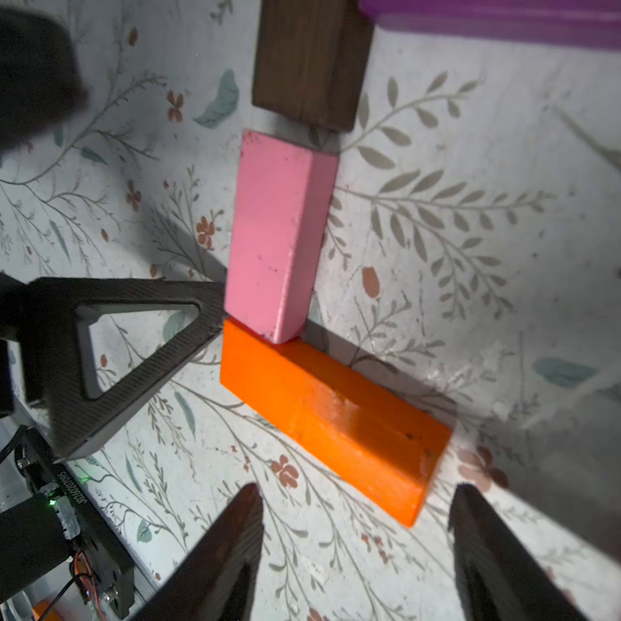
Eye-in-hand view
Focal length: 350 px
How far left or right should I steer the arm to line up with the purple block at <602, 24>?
Right by 1.7 inches
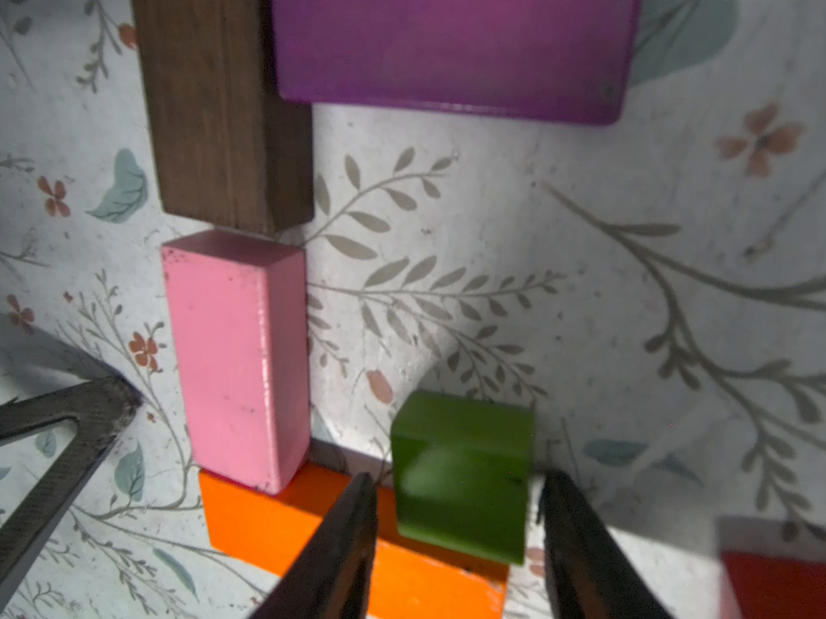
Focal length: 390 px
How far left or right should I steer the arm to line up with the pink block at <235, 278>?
Left by 2.0 inches
